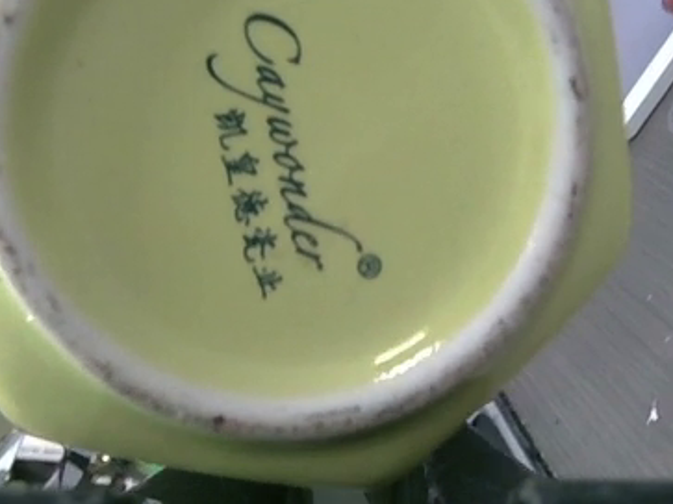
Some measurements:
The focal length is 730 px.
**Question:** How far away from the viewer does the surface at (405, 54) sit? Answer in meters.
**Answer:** It's about 0.073 m away.

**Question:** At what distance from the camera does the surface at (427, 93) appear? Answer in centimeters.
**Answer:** Roughly 7.3 cm from the viewpoint.

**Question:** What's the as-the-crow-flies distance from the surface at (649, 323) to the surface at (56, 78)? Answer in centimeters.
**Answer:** That's roughly 63.1 cm.

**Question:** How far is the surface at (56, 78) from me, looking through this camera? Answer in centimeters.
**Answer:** Depth: 7.0 cm.

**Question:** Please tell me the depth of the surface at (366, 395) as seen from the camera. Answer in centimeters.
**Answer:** The camera is 7.2 cm from the surface at (366, 395).

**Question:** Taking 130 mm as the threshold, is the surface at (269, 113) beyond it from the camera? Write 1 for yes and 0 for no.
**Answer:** 0

